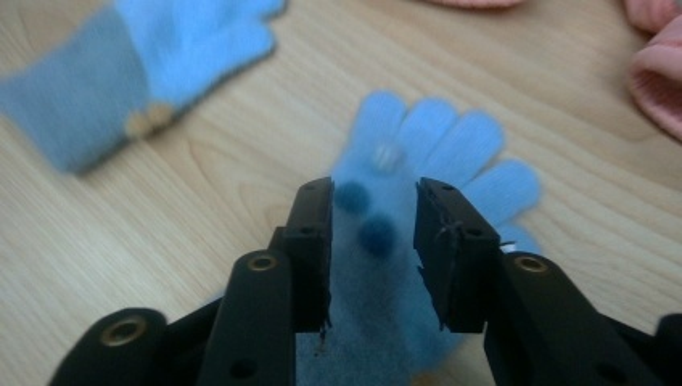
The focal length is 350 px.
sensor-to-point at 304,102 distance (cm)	15.4
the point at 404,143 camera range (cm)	14.3
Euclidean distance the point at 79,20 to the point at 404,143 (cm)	17.4
